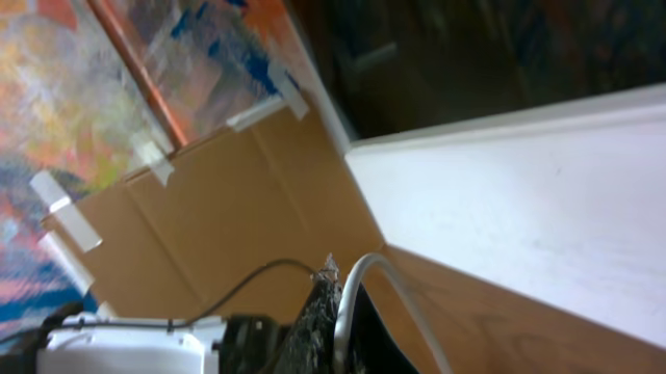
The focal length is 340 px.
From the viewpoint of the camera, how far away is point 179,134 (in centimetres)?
95.9

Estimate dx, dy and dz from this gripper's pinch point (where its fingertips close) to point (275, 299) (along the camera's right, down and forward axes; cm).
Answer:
(-17.4, 32.9, 97.9)

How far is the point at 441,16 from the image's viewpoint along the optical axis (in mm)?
1227

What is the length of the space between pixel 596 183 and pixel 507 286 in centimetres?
35.5

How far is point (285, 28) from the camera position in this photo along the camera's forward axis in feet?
3.427

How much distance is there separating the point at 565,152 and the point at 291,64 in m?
0.816

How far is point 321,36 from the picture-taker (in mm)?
1082

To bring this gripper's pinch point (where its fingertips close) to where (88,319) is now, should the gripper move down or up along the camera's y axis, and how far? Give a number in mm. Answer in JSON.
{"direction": "down", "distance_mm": 111}

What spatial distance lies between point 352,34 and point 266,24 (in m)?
0.282

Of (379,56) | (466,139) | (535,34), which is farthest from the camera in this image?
(535,34)

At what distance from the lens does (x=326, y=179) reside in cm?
110.6

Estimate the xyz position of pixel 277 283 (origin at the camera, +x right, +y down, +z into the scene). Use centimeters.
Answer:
(-16.7, 31.0, 107.2)

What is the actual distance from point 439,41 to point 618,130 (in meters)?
0.962

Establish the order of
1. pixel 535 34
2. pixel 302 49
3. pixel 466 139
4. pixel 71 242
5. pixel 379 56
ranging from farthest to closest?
1. pixel 535 34
2. pixel 379 56
3. pixel 302 49
4. pixel 71 242
5. pixel 466 139

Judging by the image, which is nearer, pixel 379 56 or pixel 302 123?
pixel 302 123

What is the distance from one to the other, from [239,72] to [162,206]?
1.476 ft

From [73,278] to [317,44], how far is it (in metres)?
0.970

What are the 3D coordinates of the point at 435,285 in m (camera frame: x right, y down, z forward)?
(0.269, 0.254, 0.857)

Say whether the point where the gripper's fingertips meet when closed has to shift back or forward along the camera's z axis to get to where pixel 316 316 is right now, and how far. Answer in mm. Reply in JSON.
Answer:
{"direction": "back", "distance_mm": 22}

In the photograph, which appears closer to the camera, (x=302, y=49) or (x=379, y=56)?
(x=302, y=49)

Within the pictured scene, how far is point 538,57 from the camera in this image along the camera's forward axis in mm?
1388

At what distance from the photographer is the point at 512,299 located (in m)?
0.691

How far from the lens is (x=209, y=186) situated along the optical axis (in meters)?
0.987

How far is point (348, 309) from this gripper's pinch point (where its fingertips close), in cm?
2.1

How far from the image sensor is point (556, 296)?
0.602m

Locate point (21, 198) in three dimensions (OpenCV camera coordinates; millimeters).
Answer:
(-774, 34, 838)

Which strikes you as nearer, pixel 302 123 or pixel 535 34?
pixel 302 123
